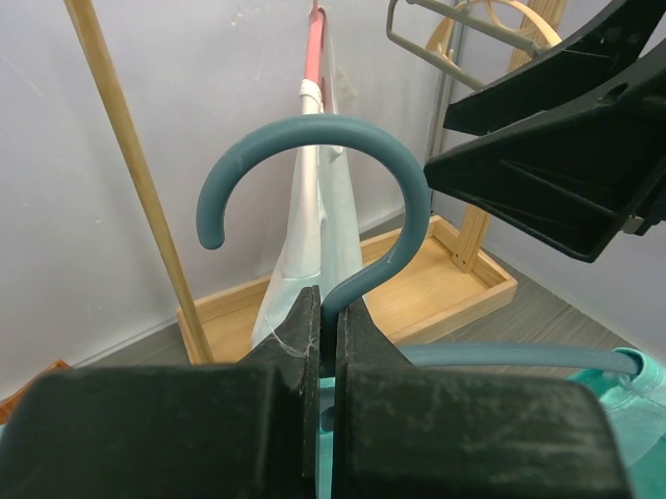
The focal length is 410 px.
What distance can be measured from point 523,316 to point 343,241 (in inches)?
16.82

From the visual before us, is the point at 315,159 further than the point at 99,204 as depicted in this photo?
No

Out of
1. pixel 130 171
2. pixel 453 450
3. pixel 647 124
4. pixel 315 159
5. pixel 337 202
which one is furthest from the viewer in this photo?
pixel 337 202

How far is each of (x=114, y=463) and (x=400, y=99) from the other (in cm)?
86.5

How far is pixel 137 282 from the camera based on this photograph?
0.677 m

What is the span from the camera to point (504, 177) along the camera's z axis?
6.69 inches

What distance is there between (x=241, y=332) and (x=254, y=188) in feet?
0.829

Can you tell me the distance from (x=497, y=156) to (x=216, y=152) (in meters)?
0.549

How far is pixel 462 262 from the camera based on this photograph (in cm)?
81.9

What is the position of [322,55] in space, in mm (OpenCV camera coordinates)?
(-11, -186, 385)

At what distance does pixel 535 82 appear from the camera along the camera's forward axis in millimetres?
204

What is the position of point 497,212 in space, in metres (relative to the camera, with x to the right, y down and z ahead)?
(0.072, -0.017, 0.178)

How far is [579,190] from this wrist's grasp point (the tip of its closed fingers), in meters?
0.106

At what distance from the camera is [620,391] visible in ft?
0.547

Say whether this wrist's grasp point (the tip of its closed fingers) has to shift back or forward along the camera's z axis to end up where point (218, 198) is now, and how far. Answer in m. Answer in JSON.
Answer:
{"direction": "back", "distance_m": 0.057}

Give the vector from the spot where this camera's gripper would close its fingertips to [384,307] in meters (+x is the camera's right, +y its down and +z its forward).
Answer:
(0.097, 0.087, 0.607)

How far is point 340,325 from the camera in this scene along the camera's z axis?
107 millimetres

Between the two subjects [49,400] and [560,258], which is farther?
[560,258]

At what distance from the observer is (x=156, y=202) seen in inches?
15.71

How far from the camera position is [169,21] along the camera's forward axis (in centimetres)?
50.6

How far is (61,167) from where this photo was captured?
20.47 inches

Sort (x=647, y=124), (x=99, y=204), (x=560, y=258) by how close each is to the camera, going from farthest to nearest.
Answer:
1. (x=560, y=258)
2. (x=99, y=204)
3. (x=647, y=124)

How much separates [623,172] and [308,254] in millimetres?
205

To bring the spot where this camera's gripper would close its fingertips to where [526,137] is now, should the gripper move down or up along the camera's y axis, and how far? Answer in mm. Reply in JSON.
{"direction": "up", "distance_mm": 60}

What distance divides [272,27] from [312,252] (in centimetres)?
43.5

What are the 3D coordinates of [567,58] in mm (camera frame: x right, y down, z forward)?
(112, -92, 193)

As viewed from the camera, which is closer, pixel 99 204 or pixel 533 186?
pixel 533 186
